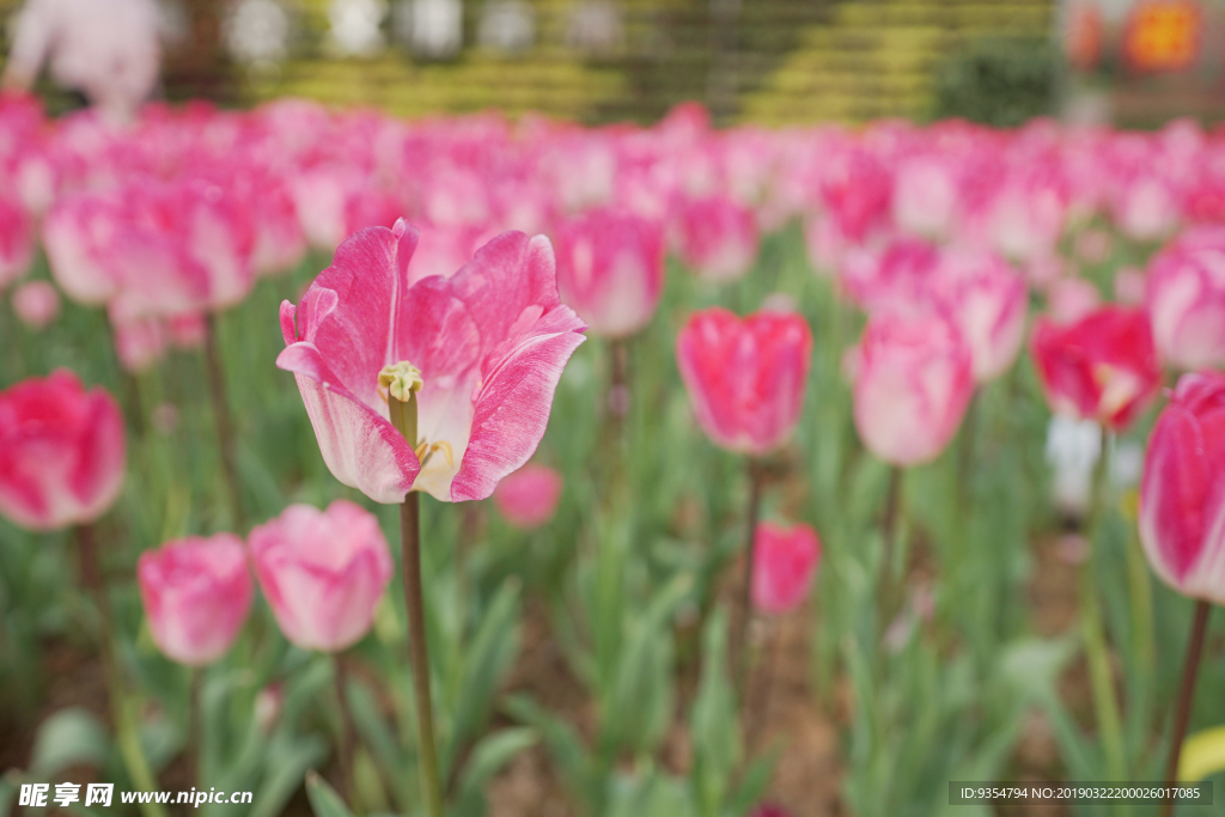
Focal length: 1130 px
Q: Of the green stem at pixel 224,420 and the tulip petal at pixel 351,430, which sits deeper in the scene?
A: the green stem
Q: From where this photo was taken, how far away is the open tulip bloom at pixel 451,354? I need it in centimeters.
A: 33.3 centimetres
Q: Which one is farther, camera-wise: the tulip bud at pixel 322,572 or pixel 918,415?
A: pixel 918,415
